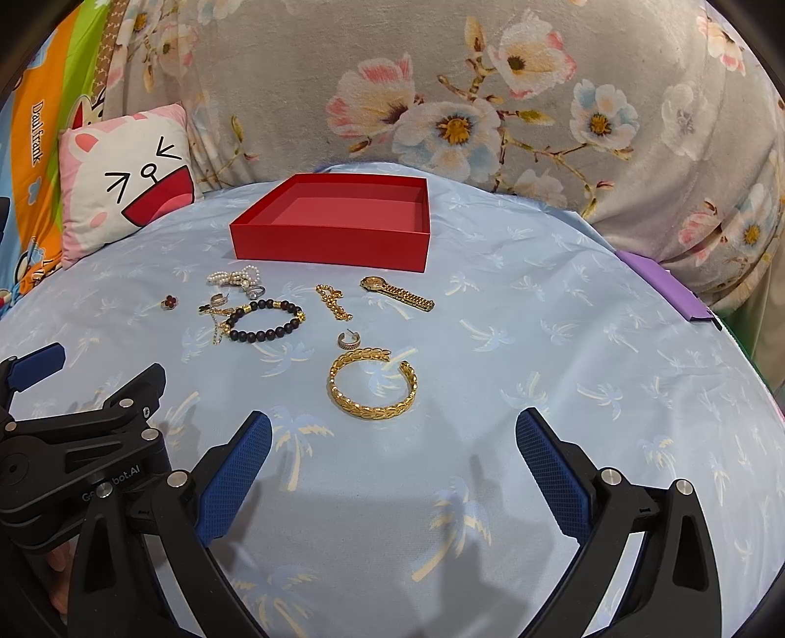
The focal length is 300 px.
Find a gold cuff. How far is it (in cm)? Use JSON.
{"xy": [374, 383], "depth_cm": 20.6}
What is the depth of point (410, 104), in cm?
47.3
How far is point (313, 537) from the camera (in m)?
0.118
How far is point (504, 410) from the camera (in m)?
0.193
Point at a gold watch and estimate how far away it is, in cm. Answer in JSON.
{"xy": [398, 293], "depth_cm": 30.0}
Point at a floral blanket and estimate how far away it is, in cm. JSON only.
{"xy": [491, 98], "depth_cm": 43.4}
